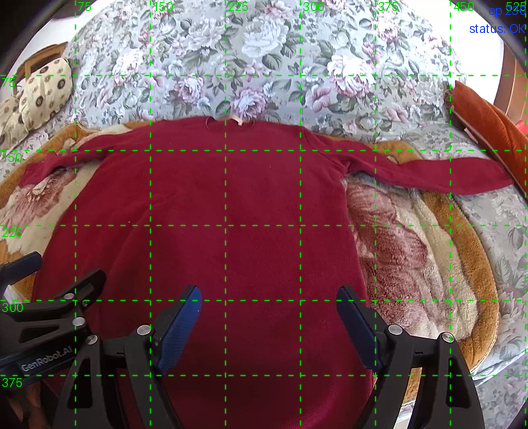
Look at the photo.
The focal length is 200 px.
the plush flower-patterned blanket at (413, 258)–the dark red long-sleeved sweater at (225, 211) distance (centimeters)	20.3
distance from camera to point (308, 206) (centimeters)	19.9
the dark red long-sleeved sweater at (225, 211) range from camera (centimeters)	18.4
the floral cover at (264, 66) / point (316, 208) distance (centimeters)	38.3
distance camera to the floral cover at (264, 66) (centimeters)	34.3
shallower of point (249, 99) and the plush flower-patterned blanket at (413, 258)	plush flower-patterned blanket at (413, 258)
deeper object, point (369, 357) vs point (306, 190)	point (306, 190)
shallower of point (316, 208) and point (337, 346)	point (337, 346)
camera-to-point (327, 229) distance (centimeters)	18.2
